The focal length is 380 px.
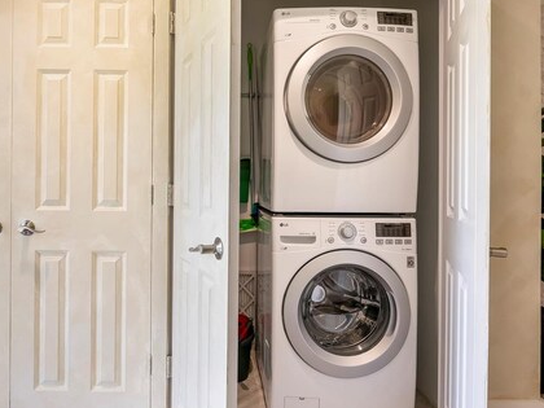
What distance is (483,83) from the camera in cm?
125

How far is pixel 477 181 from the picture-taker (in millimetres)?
1312

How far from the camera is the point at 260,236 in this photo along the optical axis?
214 cm

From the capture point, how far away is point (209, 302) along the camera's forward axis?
1.25 m

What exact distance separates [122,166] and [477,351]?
1514mm

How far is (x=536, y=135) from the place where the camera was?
1.82 m

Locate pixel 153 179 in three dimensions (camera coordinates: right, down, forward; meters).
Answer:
(-0.55, -0.11, 1.69)

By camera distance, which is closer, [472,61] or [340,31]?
[472,61]

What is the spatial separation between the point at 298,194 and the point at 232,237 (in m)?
0.62

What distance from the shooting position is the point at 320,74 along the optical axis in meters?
1.79

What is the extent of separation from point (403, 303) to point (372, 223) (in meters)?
0.37

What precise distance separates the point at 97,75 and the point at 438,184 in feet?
5.23

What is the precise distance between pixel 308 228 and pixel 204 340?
0.69 metres

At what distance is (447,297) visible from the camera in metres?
1.64

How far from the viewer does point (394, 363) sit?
1772 mm

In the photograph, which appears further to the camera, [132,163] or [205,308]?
[132,163]

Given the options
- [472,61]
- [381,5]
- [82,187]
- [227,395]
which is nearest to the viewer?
[227,395]

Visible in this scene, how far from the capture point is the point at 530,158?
5.96 ft

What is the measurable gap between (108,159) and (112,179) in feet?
0.30

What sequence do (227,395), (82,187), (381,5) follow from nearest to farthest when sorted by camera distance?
(227,395), (82,187), (381,5)

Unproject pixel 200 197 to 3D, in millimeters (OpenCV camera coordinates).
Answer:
(-267, -24, 1371)

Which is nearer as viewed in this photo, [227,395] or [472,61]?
[227,395]

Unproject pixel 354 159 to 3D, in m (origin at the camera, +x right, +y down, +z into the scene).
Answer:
(0.35, -0.19, 1.74)
